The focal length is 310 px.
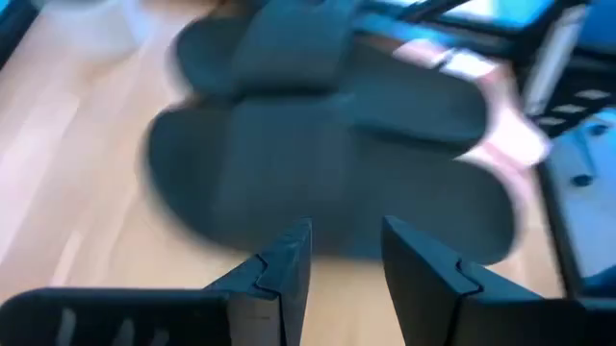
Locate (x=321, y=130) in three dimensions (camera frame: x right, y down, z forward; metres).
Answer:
(0.007, -0.029, 0.191)

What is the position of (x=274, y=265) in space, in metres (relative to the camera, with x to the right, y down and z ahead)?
(-0.008, 0.020, 0.071)

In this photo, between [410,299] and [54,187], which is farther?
[54,187]

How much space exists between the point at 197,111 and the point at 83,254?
21.5 centimetres

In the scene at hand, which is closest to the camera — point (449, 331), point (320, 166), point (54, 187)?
point (449, 331)

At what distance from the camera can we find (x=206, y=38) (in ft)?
0.737

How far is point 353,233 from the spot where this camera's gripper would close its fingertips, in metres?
0.071

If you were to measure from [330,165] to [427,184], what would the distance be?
0.064 m

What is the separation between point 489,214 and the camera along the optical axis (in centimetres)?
19.2

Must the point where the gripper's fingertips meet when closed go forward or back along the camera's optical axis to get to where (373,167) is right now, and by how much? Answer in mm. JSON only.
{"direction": "forward", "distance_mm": 86}

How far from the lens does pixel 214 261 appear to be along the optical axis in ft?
1.041

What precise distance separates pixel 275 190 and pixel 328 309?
0.645ft

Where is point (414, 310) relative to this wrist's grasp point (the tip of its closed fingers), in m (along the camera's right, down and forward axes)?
(0.016, 0.014, -0.033)

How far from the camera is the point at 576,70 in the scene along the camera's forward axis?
52.1 centimetres

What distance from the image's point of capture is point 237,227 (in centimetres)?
17.6

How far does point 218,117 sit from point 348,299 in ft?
0.767

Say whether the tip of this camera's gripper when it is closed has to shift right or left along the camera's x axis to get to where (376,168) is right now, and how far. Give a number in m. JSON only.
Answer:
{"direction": "right", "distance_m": 0.031}

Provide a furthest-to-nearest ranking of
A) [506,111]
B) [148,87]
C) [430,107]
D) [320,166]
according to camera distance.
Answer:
[506,111], [148,87], [430,107], [320,166]

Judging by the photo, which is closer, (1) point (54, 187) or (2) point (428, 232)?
(2) point (428, 232)

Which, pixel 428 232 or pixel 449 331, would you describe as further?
pixel 428 232

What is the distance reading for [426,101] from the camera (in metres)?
0.229

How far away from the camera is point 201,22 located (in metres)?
0.227

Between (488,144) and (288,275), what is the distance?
429mm

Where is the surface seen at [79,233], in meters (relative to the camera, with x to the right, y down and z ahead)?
(-0.233, 0.057, 0.310)

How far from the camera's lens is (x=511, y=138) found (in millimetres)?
419

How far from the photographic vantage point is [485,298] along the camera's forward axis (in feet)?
0.179

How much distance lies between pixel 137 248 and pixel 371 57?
28.7cm
